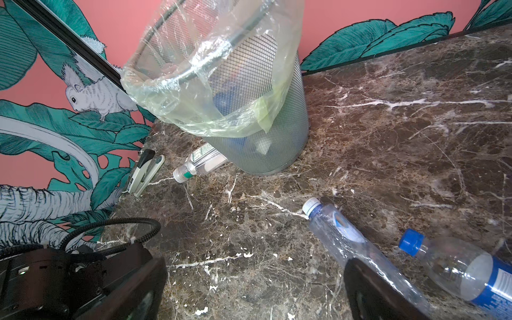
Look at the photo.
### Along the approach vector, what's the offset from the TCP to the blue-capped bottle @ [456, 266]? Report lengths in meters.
Looks like 0.068 meters.

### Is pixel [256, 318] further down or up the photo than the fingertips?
Pixel [256, 318] is further down in the photo.

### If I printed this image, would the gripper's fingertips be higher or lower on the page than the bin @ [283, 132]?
The gripper's fingertips are lower in the image.

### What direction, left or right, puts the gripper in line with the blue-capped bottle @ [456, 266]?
Confirmed: right.

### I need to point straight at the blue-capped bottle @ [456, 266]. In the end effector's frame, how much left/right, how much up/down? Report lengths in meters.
It's 0.231 meters to the right and 0.097 meters down.

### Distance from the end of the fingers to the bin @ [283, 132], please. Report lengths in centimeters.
That's about 25.4 centimeters.

